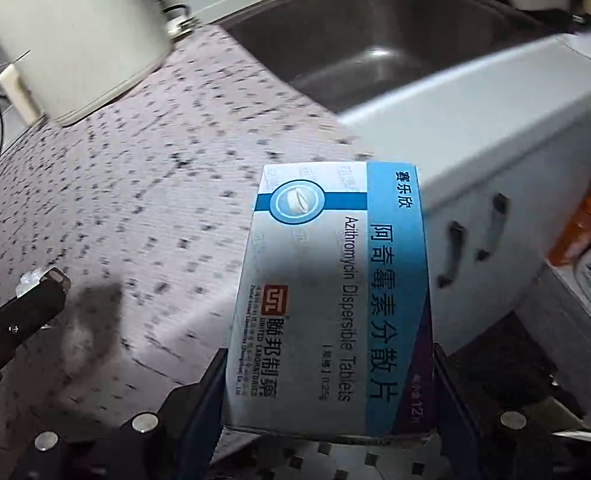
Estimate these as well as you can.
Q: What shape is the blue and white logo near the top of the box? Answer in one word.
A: Circle
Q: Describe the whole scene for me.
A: A white and blue box with Chinese and English printing is held up close to the camera by dark gripper fingers. Behind it is a pale speckled surface with a white container at the top left, and a dark metal sink set in a white counter. White cabinet doors with dark handles are blurred on the right.
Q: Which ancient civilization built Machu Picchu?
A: Machu Picchu was built by the Inca in the fifteenth century.
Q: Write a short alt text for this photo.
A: A gripper holds a box of azithromycin tablets beside a speckled kitchen counter.
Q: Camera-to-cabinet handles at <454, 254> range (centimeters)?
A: 36.1
